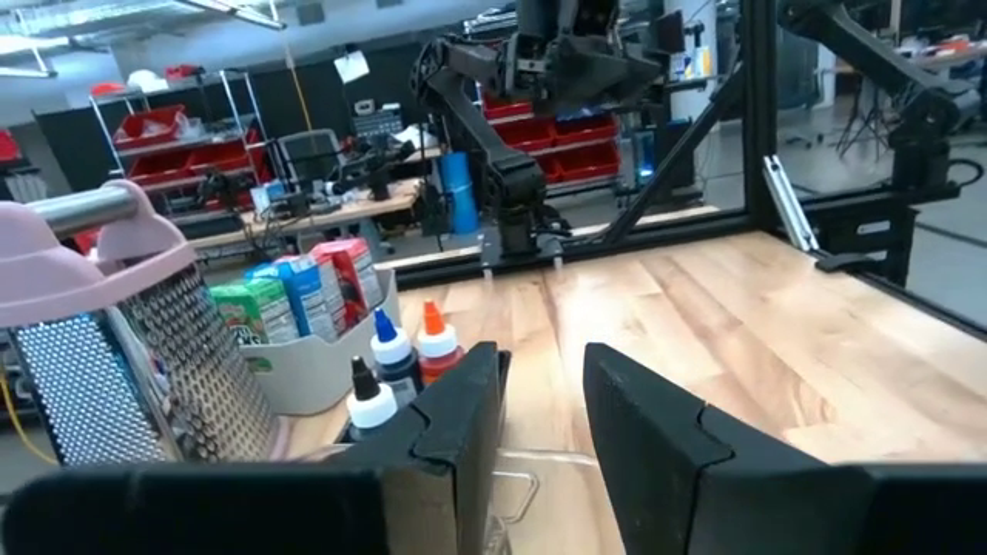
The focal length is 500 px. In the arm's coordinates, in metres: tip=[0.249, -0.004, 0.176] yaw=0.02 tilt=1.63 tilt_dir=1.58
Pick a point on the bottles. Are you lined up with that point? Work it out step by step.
Bottles: pixel (392, 363)
Spot straight below the gripper: below the image
Offset right in the image ~ -0.106 m
Offset up in the image ~ 0.237 m
Image right, in the arm's axes = (cos(yaw), sin(yaw)) = (cos(0.02), sin(0.02)) = (1.000, 0.020)
Image up, in the arm's axes = (-sin(yaw), cos(yaw)) = (-0.020, 1.000)
Move = offset right * image right + offset up * image up = -0.106 * (1.000, 0.020) + 0.237 * (-0.020, 1.000) = (-0.111, 0.235) m
New position = tip + move = (0.249, -0.004) + (-0.111, 0.235) = (0.138, 0.231) m
Length of the move = sqrt((-0.111)**2 + 0.235**2) = 0.260 m
Lined up (within 0.02 m)? 0.260 >= 0.02, so no
